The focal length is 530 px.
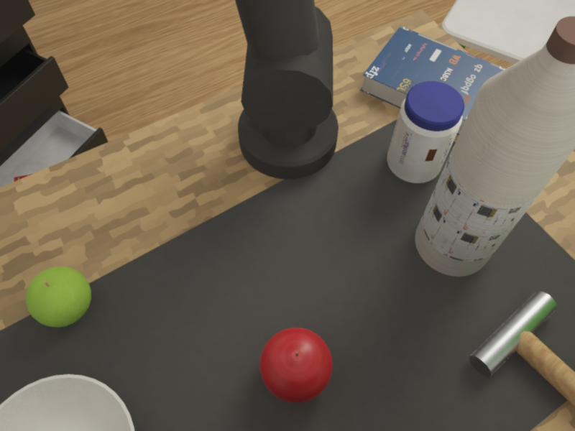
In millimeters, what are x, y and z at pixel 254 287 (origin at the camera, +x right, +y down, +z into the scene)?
(-38, 81, 597)

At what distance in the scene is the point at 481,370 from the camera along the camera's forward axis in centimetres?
54.4

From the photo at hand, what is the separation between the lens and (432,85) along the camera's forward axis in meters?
0.60

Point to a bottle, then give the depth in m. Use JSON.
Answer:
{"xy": [502, 157], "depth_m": 0.423}

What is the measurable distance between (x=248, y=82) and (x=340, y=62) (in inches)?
10.94

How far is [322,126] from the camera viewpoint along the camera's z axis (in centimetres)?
67.0

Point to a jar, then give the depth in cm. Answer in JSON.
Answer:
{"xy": [425, 131], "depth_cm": 58.4}

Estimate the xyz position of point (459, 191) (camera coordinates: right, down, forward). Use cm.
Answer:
(15.9, -2.2, 48.9)

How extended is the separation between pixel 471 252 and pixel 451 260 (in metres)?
0.03

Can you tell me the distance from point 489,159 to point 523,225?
0.24m

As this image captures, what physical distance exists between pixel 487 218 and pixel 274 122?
247 mm

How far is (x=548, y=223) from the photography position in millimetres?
642

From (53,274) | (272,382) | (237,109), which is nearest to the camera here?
(272,382)

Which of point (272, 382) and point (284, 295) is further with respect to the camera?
point (284, 295)

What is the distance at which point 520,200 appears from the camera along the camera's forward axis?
0.47 meters

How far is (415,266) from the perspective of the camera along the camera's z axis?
611mm

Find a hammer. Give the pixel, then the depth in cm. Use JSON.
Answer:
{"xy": [526, 345], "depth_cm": 54.1}

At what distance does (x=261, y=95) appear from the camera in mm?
554

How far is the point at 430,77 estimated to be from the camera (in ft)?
2.37

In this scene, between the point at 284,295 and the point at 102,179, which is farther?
the point at 102,179
